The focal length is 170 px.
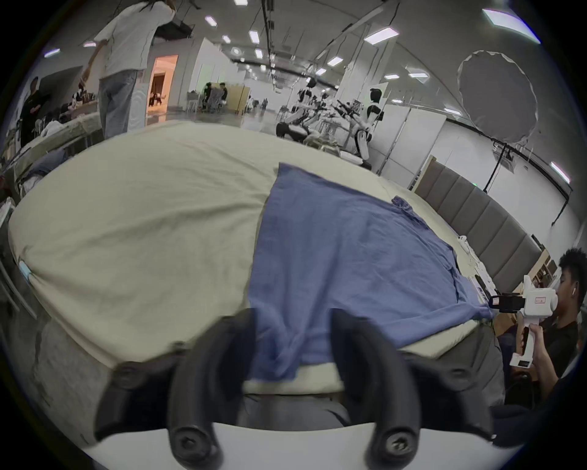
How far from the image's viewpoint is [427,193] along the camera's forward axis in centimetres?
109.8

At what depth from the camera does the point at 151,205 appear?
20.9 centimetres

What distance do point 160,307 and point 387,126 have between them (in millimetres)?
4530

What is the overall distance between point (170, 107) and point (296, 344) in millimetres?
7315

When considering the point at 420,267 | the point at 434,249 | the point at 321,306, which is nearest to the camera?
the point at 321,306

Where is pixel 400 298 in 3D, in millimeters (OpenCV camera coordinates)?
(169, 100, 230)

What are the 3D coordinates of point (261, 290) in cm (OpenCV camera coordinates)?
(-3.4, 5.8, 17.5)

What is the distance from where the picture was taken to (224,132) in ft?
2.17

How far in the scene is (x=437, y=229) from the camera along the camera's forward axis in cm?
69.7

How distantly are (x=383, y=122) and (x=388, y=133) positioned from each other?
17.99 inches

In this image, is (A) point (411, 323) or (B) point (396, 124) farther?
(B) point (396, 124)

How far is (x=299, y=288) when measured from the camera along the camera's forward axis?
0.19 m

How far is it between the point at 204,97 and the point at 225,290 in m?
6.97

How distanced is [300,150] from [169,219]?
725mm

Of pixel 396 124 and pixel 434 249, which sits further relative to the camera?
pixel 396 124

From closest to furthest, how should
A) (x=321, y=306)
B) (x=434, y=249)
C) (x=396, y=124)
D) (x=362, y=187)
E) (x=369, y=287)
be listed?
1. (x=321, y=306)
2. (x=369, y=287)
3. (x=434, y=249)
4. (x=362, y=187)
5. (x=396, y=124)

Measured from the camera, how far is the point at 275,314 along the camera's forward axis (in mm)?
157

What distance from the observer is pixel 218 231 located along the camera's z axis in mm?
220

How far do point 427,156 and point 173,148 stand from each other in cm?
322.6

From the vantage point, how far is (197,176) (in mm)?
309

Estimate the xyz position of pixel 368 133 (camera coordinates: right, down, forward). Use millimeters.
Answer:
(1186, -1625, 2291)

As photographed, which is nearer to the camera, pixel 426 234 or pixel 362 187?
pixel 426 234

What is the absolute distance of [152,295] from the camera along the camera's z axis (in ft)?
0.42
